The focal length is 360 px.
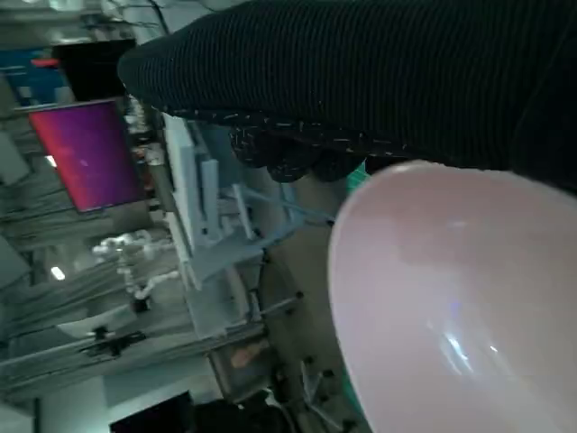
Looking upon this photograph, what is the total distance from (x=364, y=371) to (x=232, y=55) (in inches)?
7.67

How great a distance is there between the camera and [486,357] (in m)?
0.182

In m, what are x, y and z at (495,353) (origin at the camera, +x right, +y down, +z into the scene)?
(0.102, 0.068, 0.178)

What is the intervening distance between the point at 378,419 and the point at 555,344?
101 millimetres

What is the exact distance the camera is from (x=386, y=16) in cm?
5.5

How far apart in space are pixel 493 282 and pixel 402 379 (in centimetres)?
7.6

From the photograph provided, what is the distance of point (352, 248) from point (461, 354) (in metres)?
0.080

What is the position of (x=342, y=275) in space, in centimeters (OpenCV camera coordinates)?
(3.1, 3.4, 20.3)

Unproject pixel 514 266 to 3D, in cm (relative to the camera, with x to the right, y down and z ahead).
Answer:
(9.9, 2.2, 15.7)

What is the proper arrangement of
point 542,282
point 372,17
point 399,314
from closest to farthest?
1. point 372,17
2. point 542,282
3. point 399,314

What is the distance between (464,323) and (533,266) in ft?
0.175

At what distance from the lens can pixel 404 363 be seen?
0.204m

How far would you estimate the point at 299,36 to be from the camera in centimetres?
6.2

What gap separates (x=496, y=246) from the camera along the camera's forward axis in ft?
0.524

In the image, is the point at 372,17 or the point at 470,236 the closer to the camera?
the point at 372,17

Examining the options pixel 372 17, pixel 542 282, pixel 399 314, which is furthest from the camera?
pixel 399 314

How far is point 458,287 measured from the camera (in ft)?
0.608

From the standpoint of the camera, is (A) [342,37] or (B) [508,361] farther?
(B) [508,361]

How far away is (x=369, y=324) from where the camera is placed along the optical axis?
0.209 meters

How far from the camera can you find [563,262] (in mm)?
137

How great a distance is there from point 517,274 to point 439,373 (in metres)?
0.074

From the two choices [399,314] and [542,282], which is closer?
[542,282]

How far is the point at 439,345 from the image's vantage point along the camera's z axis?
198 mm
